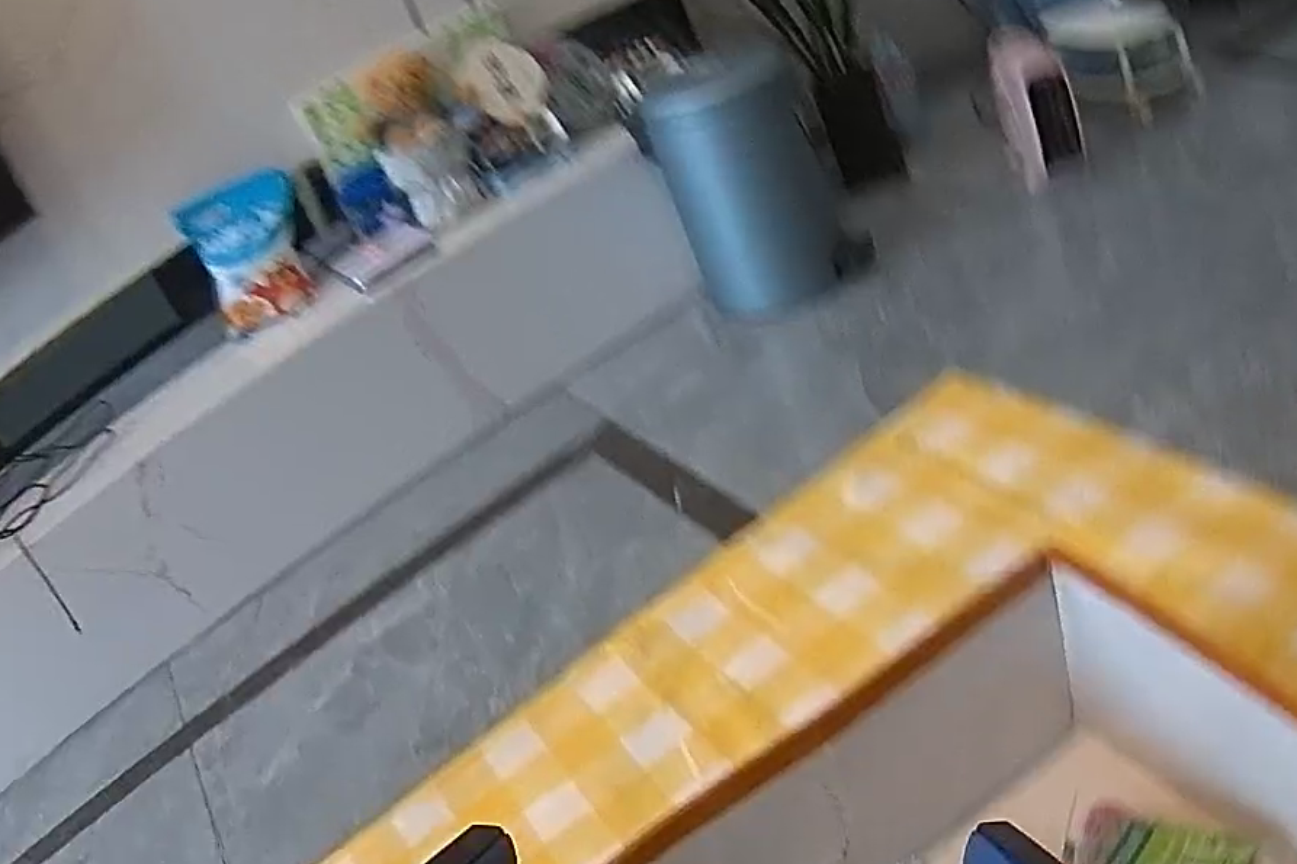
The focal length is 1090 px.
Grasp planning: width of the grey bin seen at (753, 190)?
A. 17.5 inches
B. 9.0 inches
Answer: B. 9.0 inches
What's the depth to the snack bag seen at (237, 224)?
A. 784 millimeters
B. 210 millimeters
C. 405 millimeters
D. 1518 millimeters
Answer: D. 1518 millimeters
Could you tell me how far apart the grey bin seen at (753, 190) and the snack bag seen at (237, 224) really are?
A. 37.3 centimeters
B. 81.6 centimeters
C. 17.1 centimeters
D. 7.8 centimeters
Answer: B. 81.6 centimeters
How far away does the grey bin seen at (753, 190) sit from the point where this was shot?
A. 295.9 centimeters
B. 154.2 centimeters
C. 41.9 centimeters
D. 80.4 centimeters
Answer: B. 154.2 centimeters
